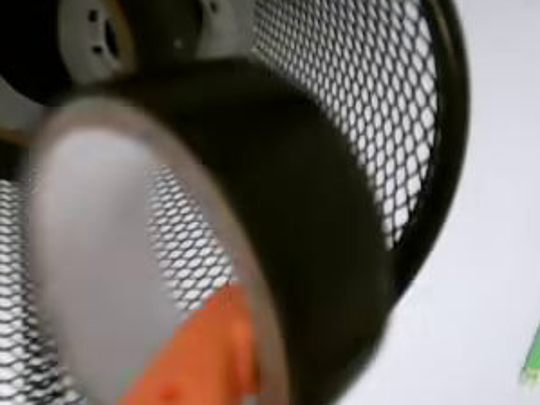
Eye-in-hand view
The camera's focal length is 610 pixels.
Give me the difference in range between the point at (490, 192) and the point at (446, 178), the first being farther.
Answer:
Something like 6in.
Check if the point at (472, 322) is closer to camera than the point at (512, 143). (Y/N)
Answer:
N.
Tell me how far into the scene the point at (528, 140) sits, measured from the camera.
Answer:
The camera is 9in from the point at (528, 140).
